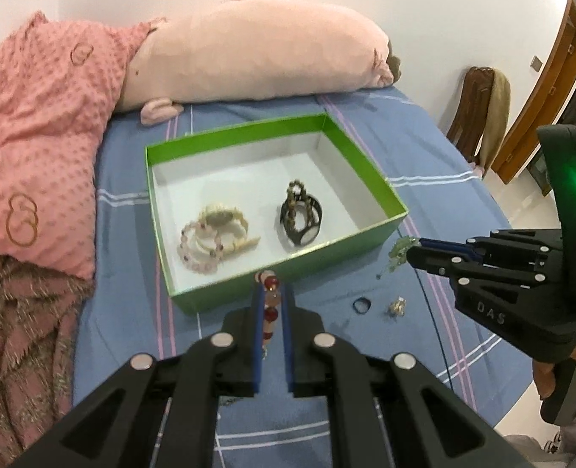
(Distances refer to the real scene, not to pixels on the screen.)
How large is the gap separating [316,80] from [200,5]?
1.173ft

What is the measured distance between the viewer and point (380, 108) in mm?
566

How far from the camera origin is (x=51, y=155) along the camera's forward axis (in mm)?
227

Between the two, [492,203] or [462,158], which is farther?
[462,158]

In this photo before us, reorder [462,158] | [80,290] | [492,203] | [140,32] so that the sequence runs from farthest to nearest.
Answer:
[462,158], [492,203], [140,32], [80,290]

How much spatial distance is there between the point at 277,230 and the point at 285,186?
3.03 inches

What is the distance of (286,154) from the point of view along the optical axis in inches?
16.17

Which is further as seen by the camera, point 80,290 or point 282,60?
point 282,60

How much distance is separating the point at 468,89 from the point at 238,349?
4.335 feet

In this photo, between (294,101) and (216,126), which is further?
(294,101)

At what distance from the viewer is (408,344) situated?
278 millimetres

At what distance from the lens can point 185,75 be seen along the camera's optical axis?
1.284ft

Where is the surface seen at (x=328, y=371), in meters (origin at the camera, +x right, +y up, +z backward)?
(0.013, -0.042, -0.071)

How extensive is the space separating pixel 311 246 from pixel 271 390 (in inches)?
7.08

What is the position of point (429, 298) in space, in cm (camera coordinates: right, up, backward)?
(19.6, -9.0, -31.5)

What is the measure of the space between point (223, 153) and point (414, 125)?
478 millimetres

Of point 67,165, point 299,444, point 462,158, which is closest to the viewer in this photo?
point 299,444

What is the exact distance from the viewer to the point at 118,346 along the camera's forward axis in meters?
0.22

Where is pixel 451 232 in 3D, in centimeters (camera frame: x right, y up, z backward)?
(27.9, -0.1, -38.3)

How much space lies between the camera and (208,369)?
0.213ft

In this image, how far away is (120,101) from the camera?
1.262 feet

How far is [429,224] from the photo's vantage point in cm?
38.5

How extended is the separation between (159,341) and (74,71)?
0.45 meters
